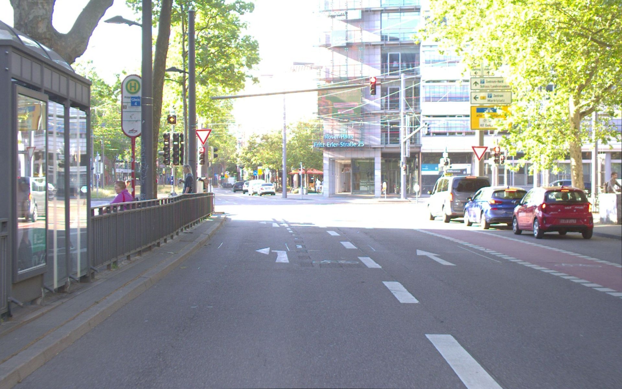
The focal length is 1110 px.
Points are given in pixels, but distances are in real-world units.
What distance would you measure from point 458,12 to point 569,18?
1128 cm

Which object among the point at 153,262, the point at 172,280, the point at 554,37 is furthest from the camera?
the point at 554,37

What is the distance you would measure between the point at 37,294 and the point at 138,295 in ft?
8.83

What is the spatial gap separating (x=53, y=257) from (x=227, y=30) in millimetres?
28932

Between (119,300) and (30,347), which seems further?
(119,300)

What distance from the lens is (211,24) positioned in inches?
1621

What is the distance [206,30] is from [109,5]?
79.8ft

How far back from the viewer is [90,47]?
16631 mm

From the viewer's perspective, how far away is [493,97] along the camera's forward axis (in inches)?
2143

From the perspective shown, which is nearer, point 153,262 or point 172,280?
point 172,280

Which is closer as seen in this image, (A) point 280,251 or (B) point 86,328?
(B) point 86,328

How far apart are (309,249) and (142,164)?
429cm

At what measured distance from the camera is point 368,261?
21.7 metres

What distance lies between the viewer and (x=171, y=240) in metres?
22.9

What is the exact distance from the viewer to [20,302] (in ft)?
34.2

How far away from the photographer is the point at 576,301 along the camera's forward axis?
49.2 feet

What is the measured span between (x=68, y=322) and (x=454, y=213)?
33.8 meters

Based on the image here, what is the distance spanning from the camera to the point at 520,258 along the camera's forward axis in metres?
23.3

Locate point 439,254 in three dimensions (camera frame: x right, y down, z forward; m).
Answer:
(2.86, 1.40, 24.31)

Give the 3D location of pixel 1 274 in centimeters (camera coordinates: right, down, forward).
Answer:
(-274, 75, 991)

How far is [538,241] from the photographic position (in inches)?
1186

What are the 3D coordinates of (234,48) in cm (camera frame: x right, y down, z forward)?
(-260, -495, 3887)

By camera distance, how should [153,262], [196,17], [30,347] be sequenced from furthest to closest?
1. [196,17]
2. [153,262]
3. [30,347]
